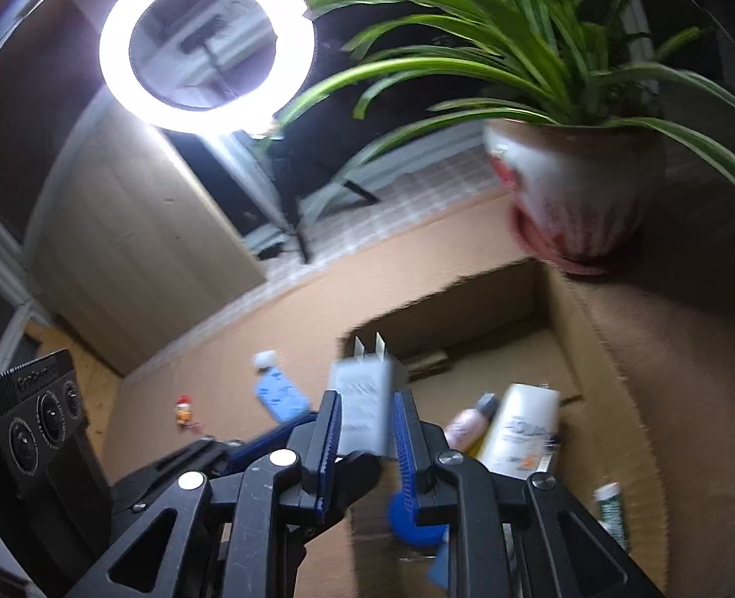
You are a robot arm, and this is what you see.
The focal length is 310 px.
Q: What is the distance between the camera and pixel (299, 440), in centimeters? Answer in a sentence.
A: The camera is 8.7 cm from pixel (299, 440).
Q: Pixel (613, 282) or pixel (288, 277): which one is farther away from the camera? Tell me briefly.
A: Pixel (288, 277), by depth.
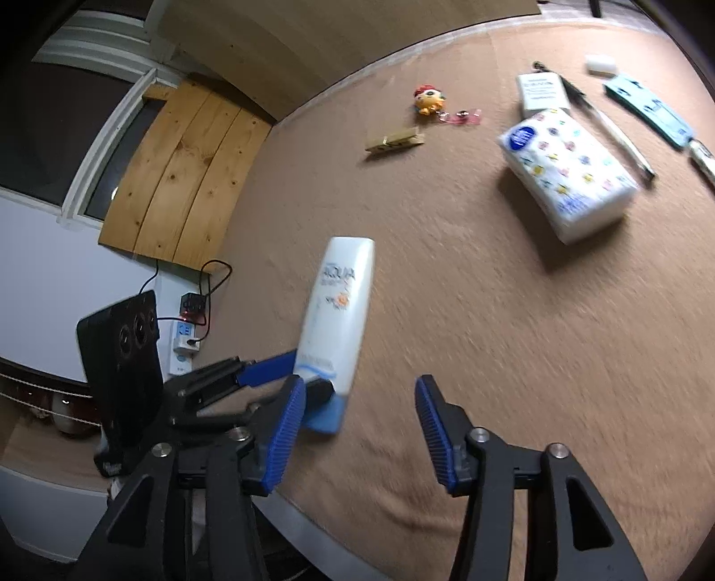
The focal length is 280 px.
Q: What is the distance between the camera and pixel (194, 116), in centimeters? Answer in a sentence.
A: The camera is 41.7 cm from pixel (194, 116).
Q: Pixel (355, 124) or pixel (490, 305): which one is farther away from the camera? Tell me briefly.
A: Pixel (355, 124), by depth.
